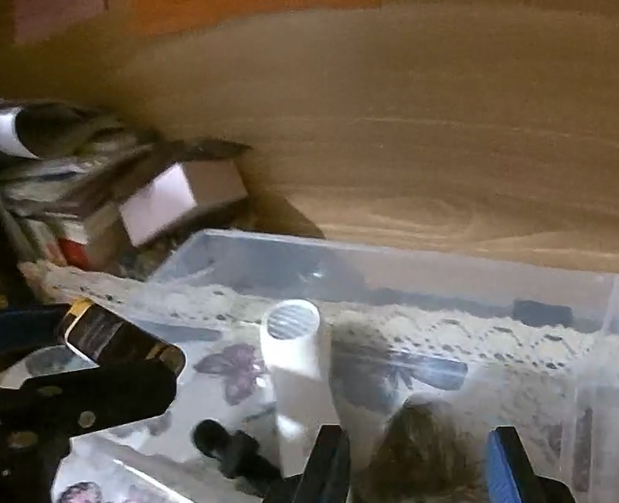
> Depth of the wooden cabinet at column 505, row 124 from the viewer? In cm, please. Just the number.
28.3
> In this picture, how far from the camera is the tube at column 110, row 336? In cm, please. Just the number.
17.4
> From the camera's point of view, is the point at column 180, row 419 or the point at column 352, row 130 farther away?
point at column 352, row 130
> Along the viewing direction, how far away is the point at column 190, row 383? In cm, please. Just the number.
29.4
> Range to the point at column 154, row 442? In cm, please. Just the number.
25.6
